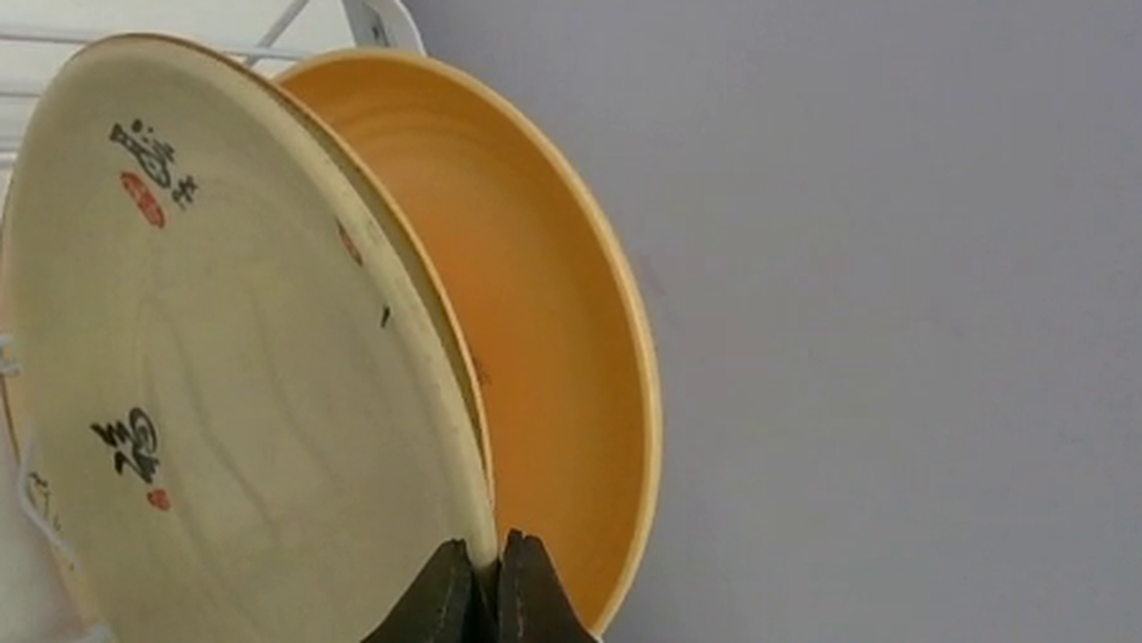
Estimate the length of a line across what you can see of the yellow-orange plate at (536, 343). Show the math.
Real size ≈ 14.8 cm
Opposite edges: (395, 55), (642, 557)
Apparent size = √((642 - 395)² + (557 - 55)²) = 559 px
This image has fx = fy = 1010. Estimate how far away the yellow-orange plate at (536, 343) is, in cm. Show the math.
Depth = focal length × real size / apparent size = 1010 × 14.8 / 559 = 26.7 cm
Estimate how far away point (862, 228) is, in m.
0.40
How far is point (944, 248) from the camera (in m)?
0.39
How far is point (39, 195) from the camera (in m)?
0.22
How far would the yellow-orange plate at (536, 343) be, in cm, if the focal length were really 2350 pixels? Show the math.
Depth = focal length × real size / apparent size = 2350 × 14.8 / 559 = 62.2 cm
